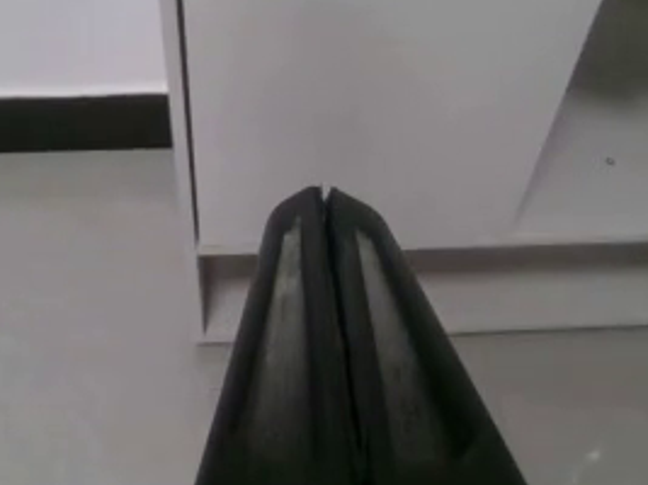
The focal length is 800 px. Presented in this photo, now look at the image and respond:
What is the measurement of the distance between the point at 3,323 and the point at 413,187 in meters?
0.413

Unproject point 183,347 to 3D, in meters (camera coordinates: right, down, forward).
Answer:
(-0.136, 0.100, 0.743)

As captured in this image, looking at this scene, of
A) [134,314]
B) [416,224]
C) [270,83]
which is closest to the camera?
[270,83]

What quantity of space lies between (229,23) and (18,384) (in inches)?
16.24

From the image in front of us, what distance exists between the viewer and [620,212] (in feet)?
2.263

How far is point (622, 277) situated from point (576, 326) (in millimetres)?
72

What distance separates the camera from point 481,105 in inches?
21.70

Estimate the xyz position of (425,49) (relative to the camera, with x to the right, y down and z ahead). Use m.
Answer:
(0.062, -0.122, 0.508)

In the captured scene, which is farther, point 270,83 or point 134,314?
point 134,314

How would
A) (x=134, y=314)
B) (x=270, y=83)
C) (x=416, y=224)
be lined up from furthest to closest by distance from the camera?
(x=134, y=314)
(x=416, y=224)
(x=270, y=83)

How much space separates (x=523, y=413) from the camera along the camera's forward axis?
73.9 cm

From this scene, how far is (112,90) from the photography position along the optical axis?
32.31 inches

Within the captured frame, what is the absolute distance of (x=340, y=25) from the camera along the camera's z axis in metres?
0.483

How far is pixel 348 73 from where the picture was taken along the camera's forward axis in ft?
1.686

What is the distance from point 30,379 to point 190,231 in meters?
0.235

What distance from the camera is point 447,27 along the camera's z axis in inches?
19.57

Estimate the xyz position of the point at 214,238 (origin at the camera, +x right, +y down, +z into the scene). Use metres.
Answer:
(-0.088, -0.003, 0.620)

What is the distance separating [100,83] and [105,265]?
0.192 metres

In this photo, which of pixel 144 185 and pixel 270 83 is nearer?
pixel 270 83

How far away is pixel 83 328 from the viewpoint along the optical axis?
74.2 cm

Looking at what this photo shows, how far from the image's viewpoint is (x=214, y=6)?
1.505 ft

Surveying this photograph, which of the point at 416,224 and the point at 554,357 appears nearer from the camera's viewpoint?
the point at 416,224

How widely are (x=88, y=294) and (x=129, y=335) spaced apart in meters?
0.063
